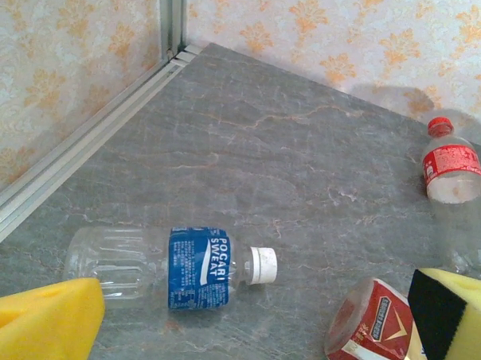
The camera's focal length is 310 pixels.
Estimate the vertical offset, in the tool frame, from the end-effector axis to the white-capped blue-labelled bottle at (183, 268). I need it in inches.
It's 3.7 in down in the gripper's frame.
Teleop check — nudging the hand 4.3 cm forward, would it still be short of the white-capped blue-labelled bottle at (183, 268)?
yes
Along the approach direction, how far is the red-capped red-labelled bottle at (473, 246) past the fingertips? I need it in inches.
About 6.9 in, forward only.
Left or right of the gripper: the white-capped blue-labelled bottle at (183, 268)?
Hmm, left.
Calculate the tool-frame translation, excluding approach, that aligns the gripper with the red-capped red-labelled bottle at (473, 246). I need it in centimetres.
Move 21.5 cm to the right and 12.9 cm down.
